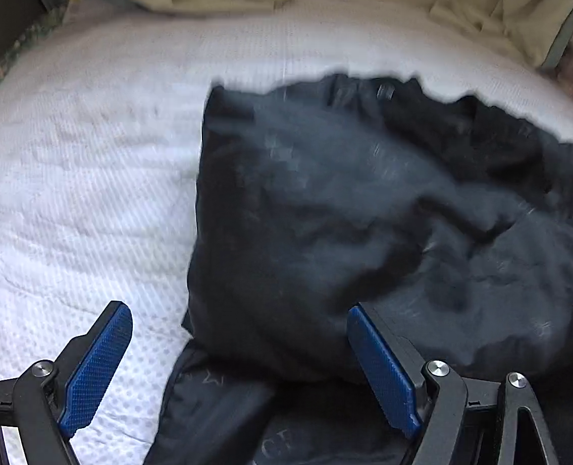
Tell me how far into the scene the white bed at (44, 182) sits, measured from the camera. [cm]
23.2 centimetres
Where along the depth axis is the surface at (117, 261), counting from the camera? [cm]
19.3 centimetres
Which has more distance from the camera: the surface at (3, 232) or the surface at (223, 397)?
the surface at (3, 232)
